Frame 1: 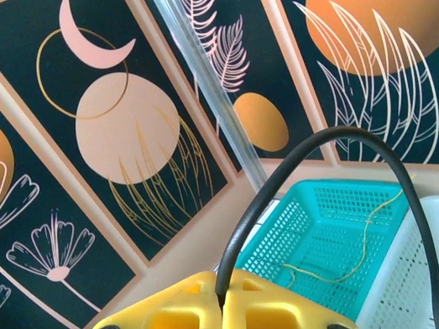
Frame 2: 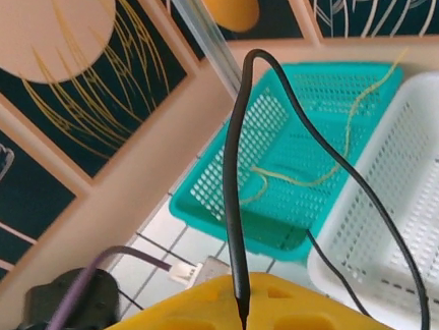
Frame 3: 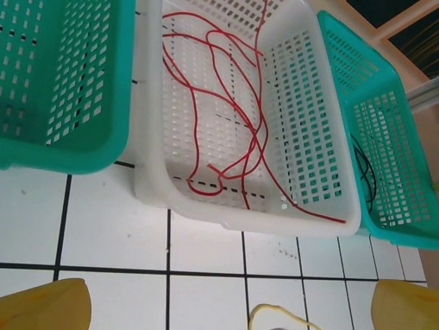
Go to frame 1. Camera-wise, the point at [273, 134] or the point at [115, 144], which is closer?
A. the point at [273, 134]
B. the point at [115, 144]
B
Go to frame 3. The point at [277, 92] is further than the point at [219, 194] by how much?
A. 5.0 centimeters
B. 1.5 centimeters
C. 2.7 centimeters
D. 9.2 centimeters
D
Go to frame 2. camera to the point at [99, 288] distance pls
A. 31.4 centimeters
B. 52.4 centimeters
A
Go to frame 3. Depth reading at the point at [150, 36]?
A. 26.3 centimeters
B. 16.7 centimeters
A
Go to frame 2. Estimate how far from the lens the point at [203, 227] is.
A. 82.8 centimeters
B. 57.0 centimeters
B
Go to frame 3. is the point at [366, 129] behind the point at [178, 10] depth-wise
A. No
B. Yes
B
